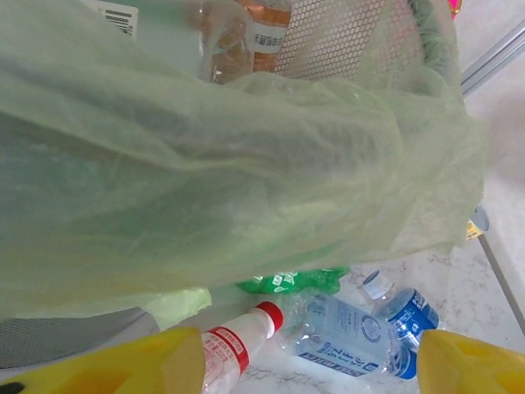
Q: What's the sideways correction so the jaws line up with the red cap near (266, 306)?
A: Something like 1.7in to the left.
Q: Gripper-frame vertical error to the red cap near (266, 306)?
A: Move 6.4in down.
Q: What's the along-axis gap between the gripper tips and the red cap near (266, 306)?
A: Close to 7.9in.
